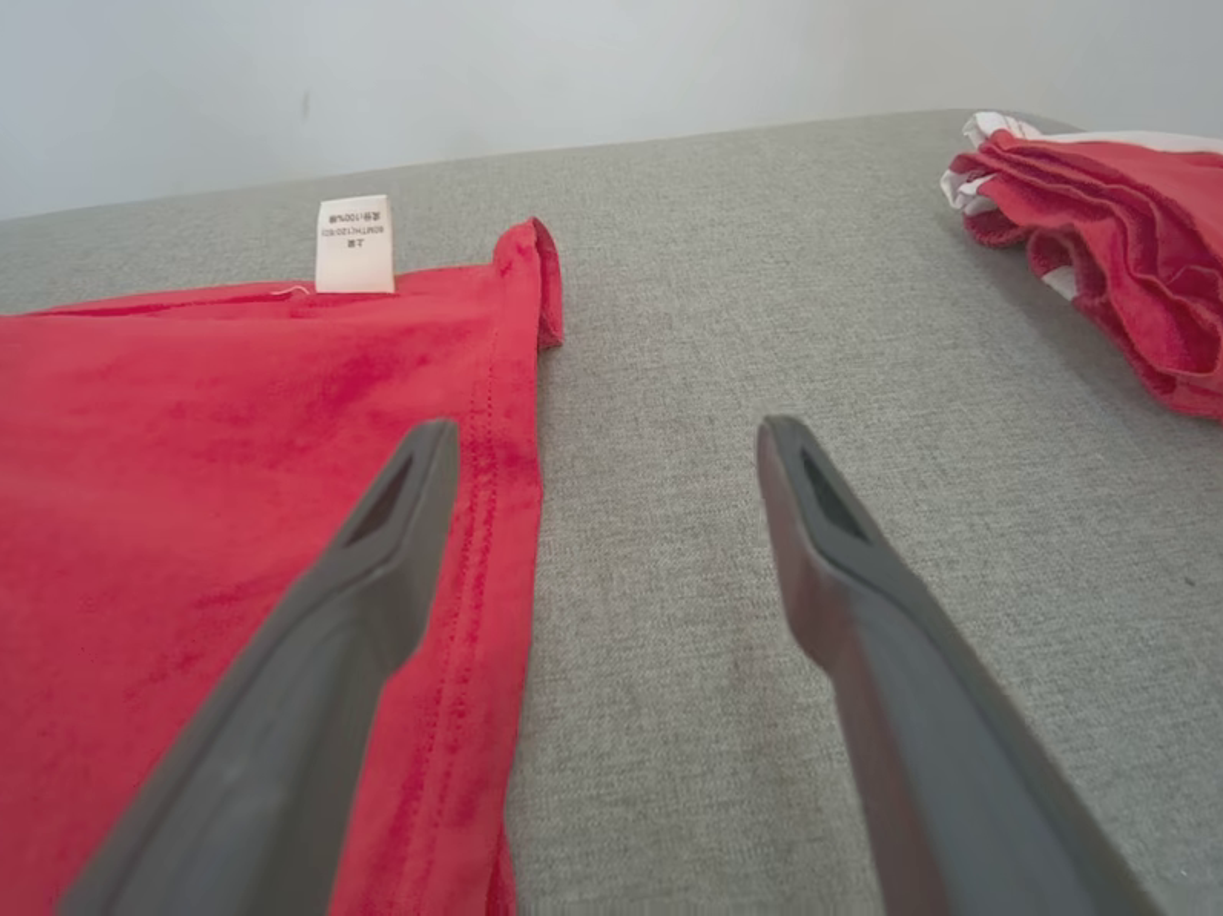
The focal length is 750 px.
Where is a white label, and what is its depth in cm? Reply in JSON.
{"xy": [356, 220], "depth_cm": 25.1}
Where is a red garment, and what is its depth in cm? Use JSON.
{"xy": [62, 481], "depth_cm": 19.7}
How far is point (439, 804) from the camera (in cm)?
14.2
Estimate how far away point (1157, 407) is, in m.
0.216
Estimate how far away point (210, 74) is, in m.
0.521
